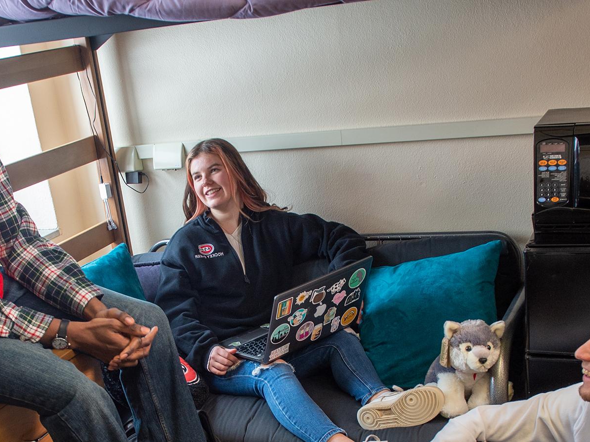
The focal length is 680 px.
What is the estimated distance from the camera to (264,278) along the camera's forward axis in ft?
7.88

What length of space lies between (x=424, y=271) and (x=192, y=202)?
0.89 m

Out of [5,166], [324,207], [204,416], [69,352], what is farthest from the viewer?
[324,207]

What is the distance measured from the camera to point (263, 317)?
2384 mm

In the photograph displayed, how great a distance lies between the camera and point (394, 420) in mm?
1931

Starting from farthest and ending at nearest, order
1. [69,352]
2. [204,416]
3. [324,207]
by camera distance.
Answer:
[324,207]
[204,416]
[69,352]

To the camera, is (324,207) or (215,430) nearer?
(215,430)

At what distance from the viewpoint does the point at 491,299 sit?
229 cm

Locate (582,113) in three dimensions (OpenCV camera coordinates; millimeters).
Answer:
(872, -328, 2125)

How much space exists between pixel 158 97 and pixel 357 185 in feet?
2.97

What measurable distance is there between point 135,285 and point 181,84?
88cm

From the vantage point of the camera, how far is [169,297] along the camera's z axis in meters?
2.33

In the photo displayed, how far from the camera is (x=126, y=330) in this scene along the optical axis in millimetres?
1639

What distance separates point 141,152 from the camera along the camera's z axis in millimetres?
2883

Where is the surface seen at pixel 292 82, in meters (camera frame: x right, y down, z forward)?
(-0.01, -0.53, 2.63)

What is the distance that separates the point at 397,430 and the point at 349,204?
101 cm

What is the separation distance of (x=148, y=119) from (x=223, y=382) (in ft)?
4.06

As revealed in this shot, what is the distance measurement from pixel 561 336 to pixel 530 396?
0.22 m

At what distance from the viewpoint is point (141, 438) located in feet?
5.71

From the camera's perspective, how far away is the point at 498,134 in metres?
2.42

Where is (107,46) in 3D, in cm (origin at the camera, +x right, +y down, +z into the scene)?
(-78, -72, 281)

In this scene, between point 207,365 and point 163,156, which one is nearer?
point 207,365
